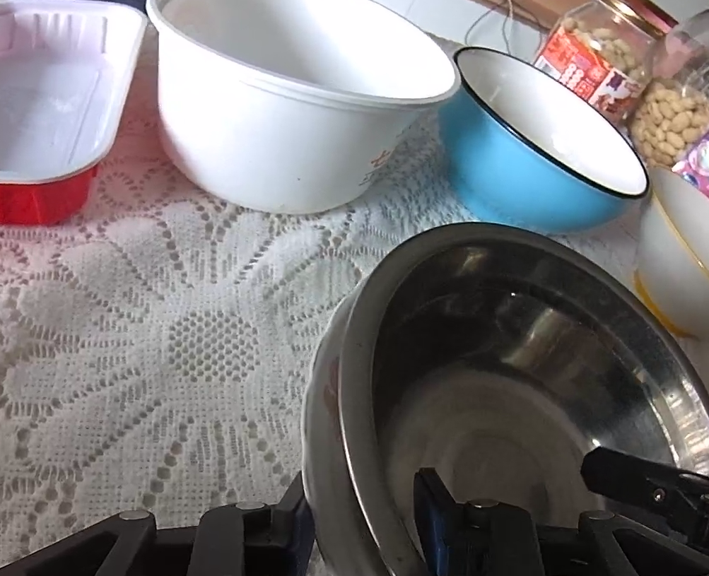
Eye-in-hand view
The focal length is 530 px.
Please report the distance between the lens and the spot at pixel column 561, row 153. Answer in metres. Roughly is fine.
0.34 m from the camera.

Where in the image can you see the red rectangular tray?
column 3, row 113

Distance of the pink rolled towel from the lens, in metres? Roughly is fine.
There isn't a pink rolled towel in this view.

Point to a white plastic bowl.
column 293, row 98

distance the spot at pixel column 16, row 137 and the steel bowl seen at column 505, row 394
Answer in metres. Roughly is fine.
0.26 m

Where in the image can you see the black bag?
I can't see the black bag here.

